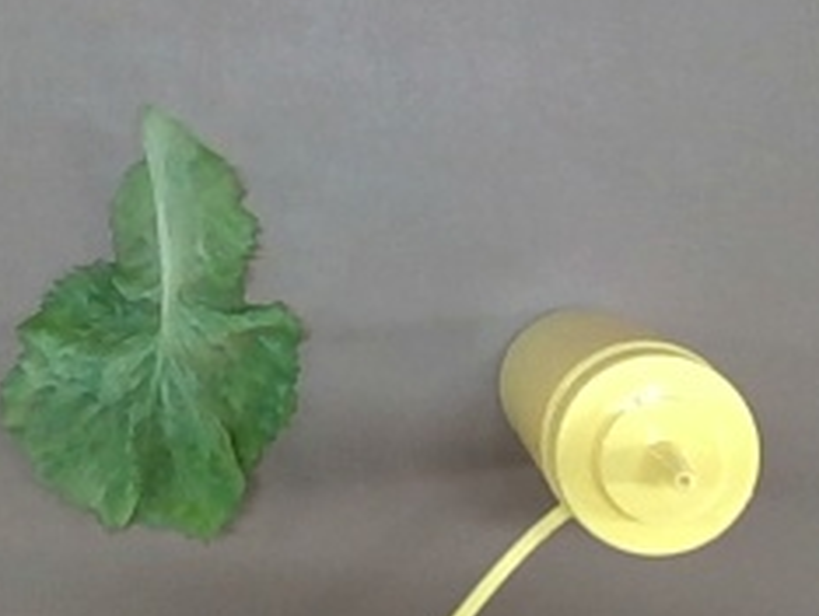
Query: Relative position in the image: is the yellow squeeze bottle @ (x=638, y=439) right or left of the lettuce leaf @ (x=155, y=369)?
Result: Right.
Query: Is the lettuce leaf @ (x=155, y=369) narrow enough to fit between the fingers when they open to 270 millimetres? (yes/no)
Result: Yes.
